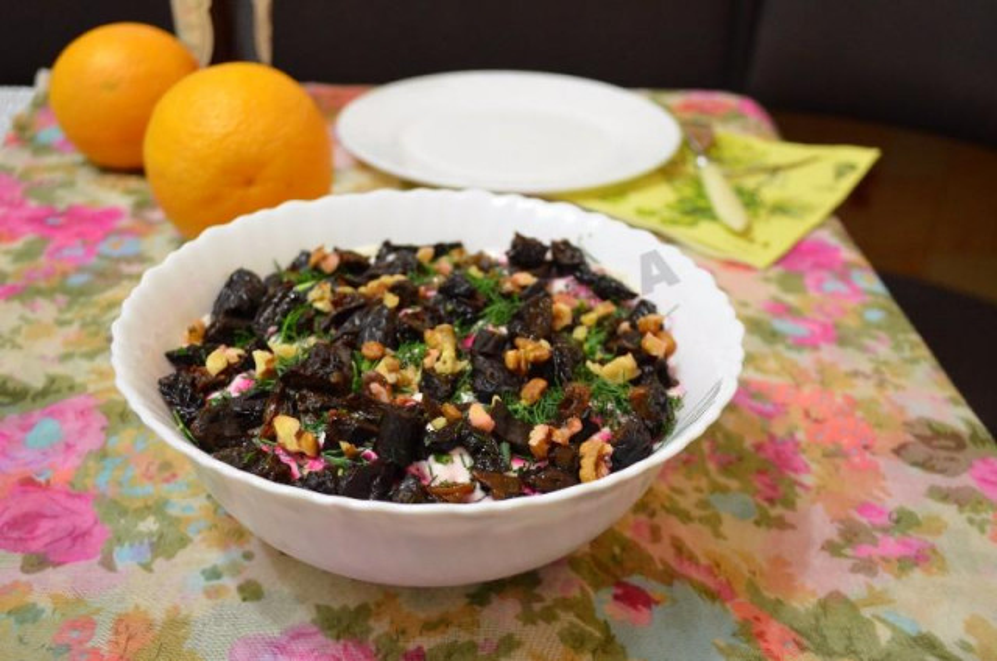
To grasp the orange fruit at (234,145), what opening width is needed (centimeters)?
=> about 8.1 cm
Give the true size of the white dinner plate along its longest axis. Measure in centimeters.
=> about 18.5 cm
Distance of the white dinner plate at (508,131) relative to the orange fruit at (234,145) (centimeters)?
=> about 19.6 cm
